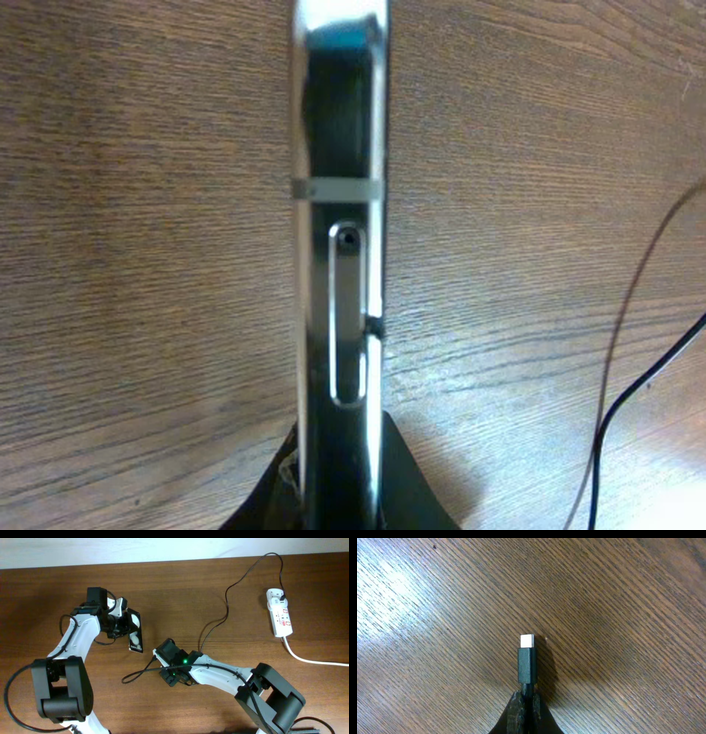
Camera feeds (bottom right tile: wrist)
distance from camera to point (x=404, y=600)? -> Around 0.105 m
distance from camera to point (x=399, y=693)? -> Around 0.111 m
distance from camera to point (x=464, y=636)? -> Around 0.102 m
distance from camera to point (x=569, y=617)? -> Around 0.093 m
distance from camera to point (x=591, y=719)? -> Around 0.096 m
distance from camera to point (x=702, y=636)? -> Around 0.086 m
